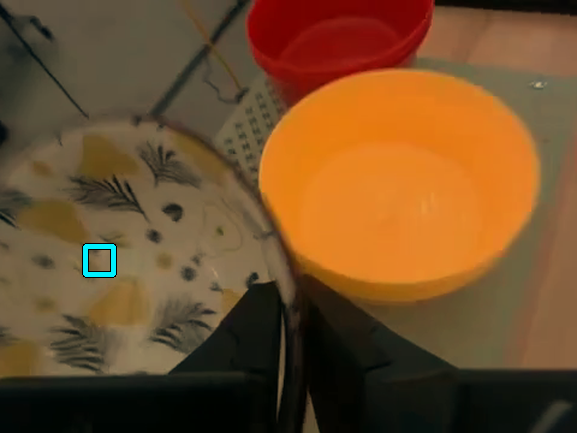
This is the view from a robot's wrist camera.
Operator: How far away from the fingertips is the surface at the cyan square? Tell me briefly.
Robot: 9.6 cm in a straight line.
